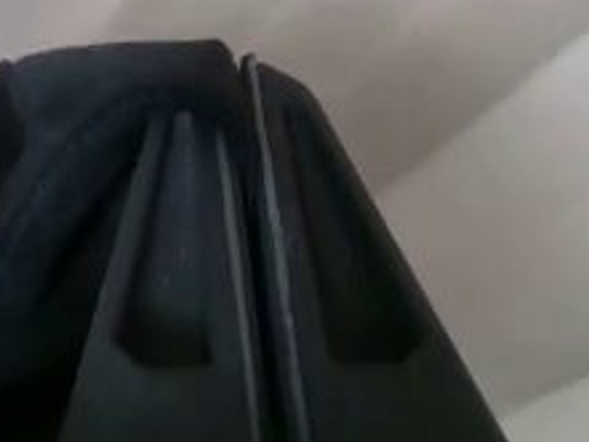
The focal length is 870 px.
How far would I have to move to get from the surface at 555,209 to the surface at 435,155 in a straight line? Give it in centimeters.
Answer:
8.5
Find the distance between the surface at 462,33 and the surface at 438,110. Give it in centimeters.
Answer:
5.9
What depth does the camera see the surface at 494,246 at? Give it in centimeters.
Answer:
65.7
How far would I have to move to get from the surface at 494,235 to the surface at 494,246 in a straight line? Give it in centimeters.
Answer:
1.0
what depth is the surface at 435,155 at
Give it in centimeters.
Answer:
63.0
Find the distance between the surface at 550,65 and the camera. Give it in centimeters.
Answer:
55.5
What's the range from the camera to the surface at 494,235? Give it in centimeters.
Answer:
65.0
